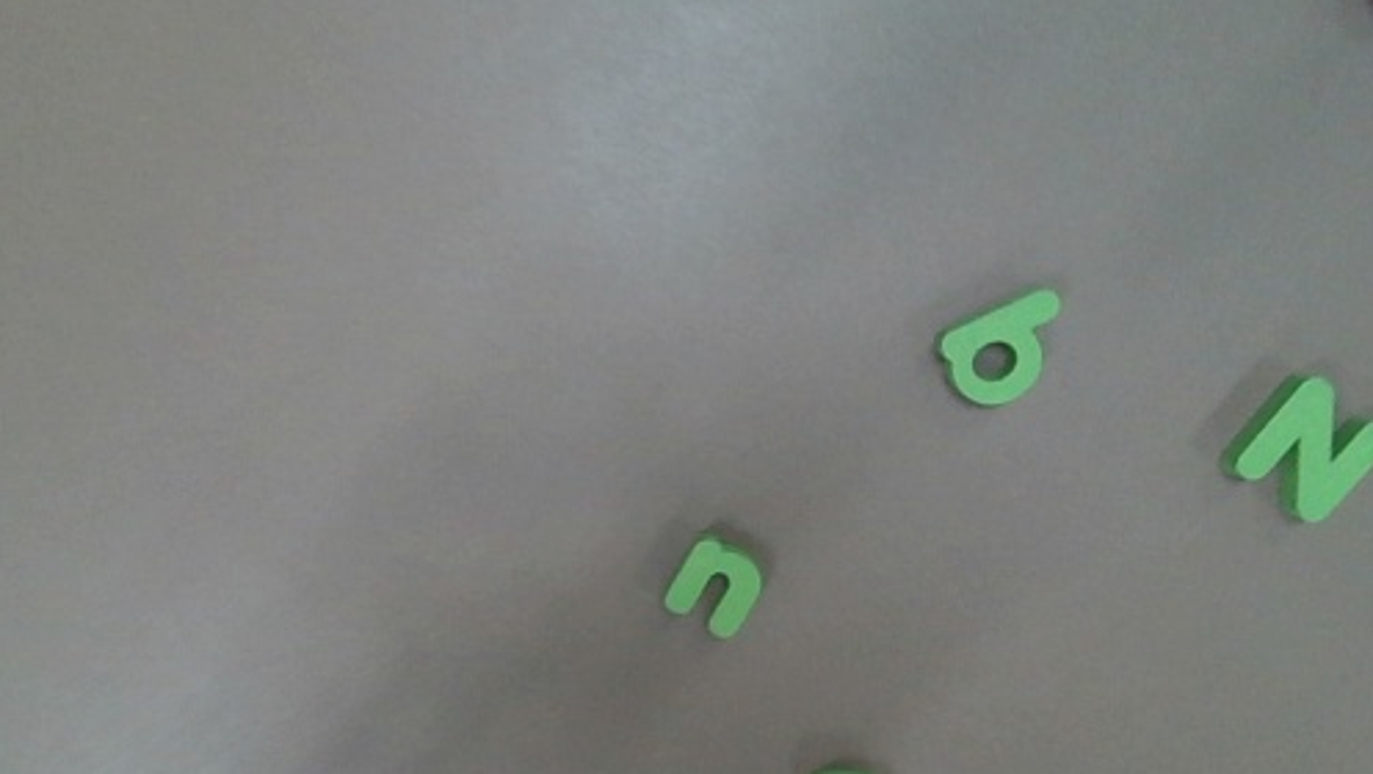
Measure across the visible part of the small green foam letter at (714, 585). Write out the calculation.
Real span ≈ 2.4 cm
Edges: (680, 566), (752, 607)
Span in pixels = √((752 − 680)² + (607 − 566)²) = 83 px
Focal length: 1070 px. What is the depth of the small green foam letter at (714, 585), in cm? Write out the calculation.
Distance = focal length × real span ÷ span in pixels = 1070 × 2.4 ÷ 83 = 30.9 cm
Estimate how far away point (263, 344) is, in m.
0.313
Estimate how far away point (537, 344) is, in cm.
30.6
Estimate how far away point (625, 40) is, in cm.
28.8
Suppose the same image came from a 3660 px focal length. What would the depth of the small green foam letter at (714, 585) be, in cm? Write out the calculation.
Distance = focal length × real span ÷ span in pixels = 3660 × 2.4 ÷ 83 = 105.8 cm
